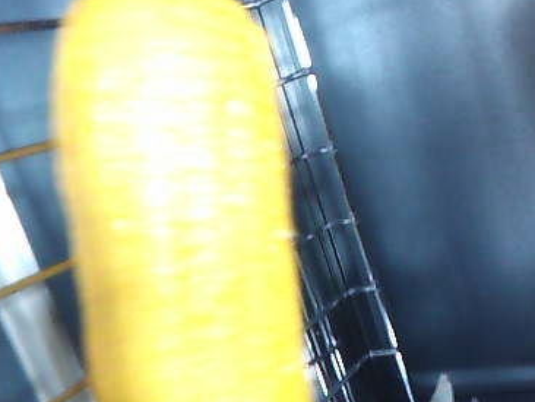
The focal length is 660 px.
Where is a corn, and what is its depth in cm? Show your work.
Pixel: (187, 345)
Edge pixels: (84, 318), (300, 294)
Size in the image = √((300 − 84)² + (318 − 294)²) = 217 px
True size ≈ 4.1 cm
Depth = focal length × true size / size in the image = 660 × 4.1 / 217 = 12.5 cm
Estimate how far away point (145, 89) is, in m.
0.112
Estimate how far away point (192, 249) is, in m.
0.116
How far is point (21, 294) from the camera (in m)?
0.198
